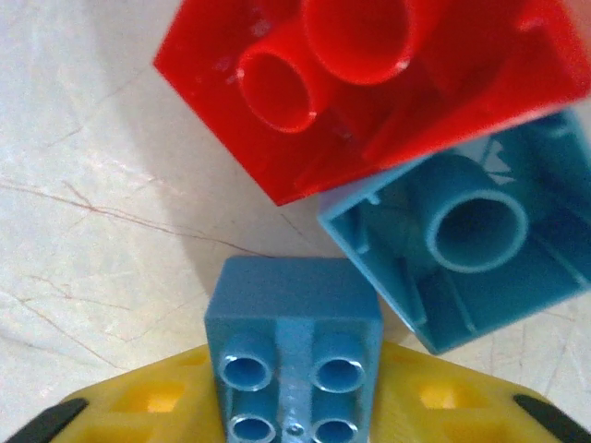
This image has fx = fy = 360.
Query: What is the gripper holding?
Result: A blue toy brick
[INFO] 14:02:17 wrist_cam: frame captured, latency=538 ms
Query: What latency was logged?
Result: 538 ms
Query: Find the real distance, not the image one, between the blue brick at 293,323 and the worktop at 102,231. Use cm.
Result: 4.9 cm
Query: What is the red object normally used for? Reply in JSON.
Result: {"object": "red toy brick", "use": "building toy structures"}
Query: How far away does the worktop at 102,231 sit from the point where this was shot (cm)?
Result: 8.2 cm
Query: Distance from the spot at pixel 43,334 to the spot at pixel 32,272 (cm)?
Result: 2.2 cm
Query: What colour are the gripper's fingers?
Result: Yellow with dark tips
